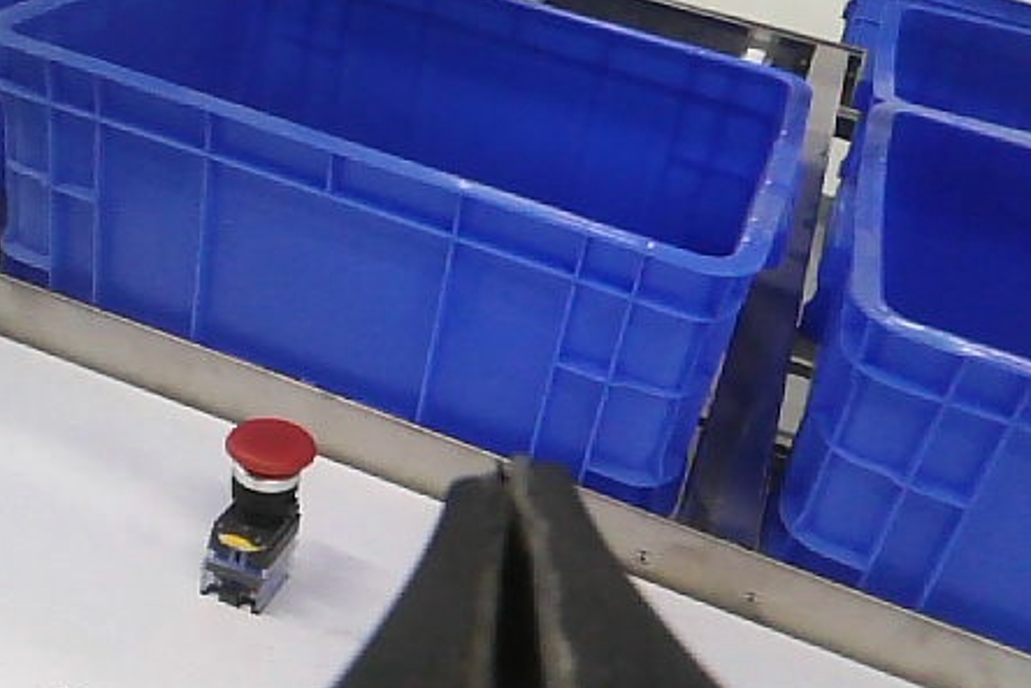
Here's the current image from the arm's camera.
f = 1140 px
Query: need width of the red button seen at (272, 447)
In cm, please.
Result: 3.6
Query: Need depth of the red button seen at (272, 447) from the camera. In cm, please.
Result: 48.9
